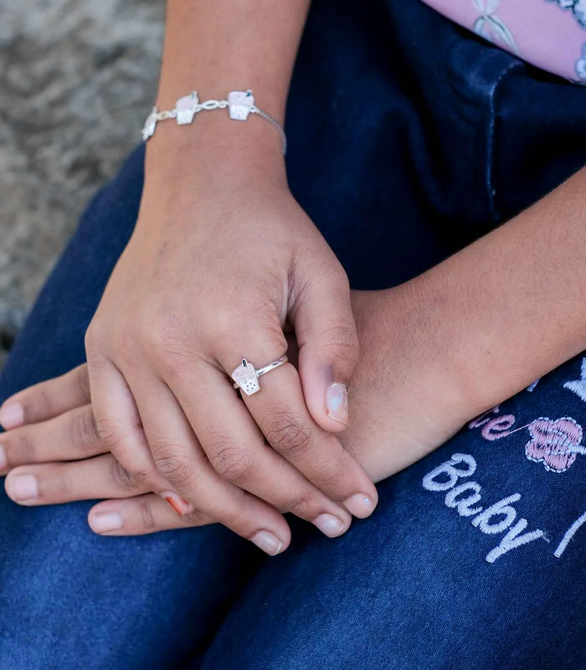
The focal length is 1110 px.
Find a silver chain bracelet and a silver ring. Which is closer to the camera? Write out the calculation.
Silver chain bracelet: pixel (194, 106), depth: about 39.6 cm
Silver ring: pixel (253, 375), depth: about 34.2 cm
Compare the depths: 34.2 < 39.6
Answer: silver ring
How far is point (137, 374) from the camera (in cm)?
36.5
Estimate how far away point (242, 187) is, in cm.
37.9
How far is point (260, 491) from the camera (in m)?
0.36
